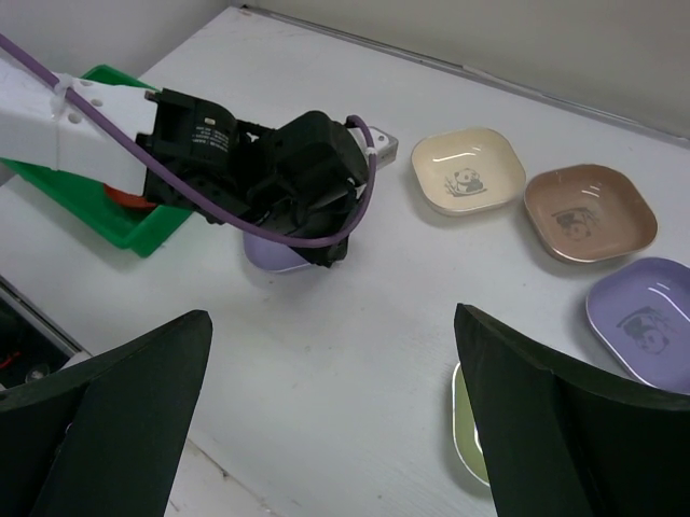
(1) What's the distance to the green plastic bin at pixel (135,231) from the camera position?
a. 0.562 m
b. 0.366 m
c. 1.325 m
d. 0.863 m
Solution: a. 0.562 m
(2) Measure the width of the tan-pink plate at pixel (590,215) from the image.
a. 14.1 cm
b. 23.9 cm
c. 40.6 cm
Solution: a. 14.1 cm
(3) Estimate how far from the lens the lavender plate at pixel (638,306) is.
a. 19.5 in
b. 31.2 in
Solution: a. 19.5 in
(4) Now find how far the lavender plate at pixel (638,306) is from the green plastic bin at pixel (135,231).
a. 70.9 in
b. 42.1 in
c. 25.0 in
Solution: c. 25.0 in
